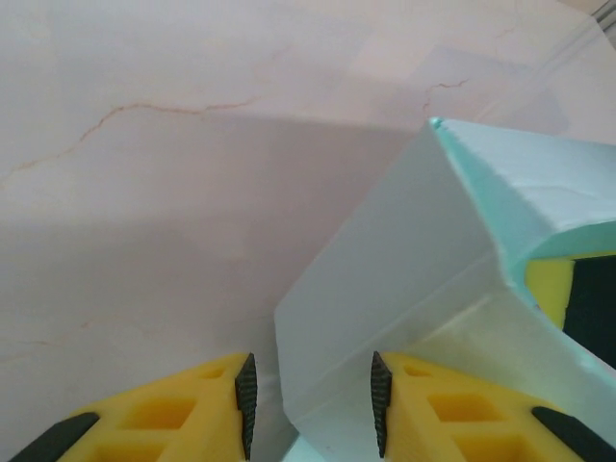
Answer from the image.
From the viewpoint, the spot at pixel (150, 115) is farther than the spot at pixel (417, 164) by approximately 9 centimeters.
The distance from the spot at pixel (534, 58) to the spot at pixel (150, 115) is 44 centimeters.
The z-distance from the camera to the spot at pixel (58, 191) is 16 centimeters.
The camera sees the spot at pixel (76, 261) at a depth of 15 centimeters.
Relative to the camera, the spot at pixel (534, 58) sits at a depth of 43 centimeters.
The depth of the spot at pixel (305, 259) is 19 centimeters.
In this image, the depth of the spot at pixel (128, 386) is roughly 14 centimeters.
